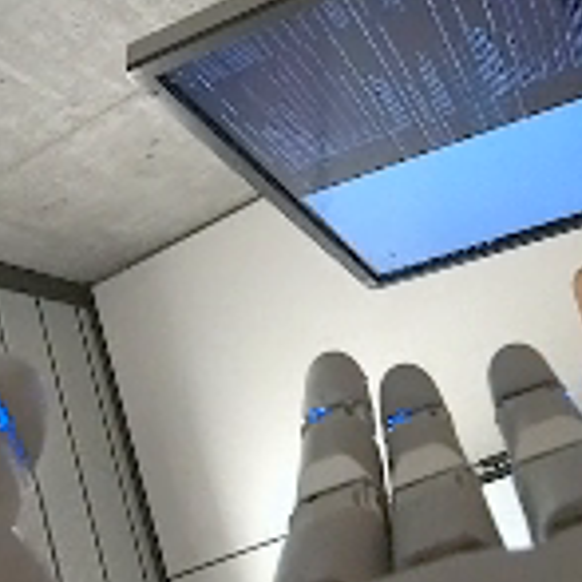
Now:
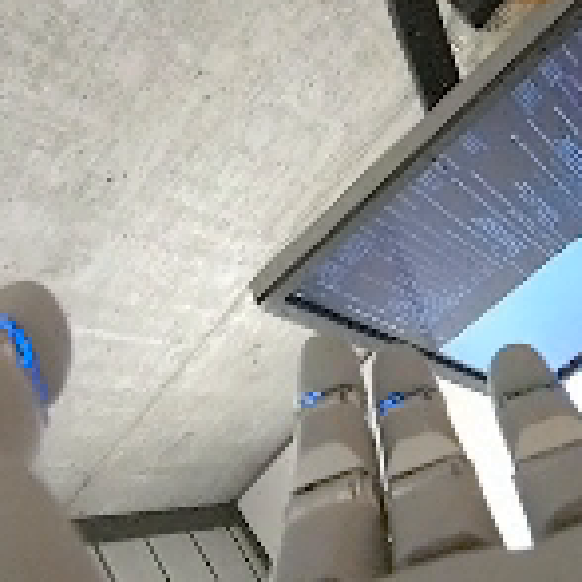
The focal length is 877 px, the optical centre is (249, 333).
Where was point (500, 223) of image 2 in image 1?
[395, 92]
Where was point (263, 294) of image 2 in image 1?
[136, 63]
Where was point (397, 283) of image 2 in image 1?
[278, 110]
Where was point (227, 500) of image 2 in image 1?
[84, 281]
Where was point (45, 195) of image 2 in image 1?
out of view
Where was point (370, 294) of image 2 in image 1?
[247, 111]
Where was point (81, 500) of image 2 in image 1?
out of view
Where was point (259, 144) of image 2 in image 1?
out of view
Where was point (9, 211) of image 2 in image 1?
out of view
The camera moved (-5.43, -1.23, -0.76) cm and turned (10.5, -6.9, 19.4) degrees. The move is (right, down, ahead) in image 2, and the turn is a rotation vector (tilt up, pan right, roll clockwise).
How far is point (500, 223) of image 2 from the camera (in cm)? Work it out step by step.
Match in image 1: (395, 92)
Lens distortion: small, but non-square pixels can throw off triangulation
Depth by eye ≈ 79.1 cm
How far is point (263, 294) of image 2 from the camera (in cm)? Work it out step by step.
Match in image 1: (136, 63)
Lens distortion: small, but non-square pixels can throw off triangulation
Depth by eye ≈ 72.7 cm
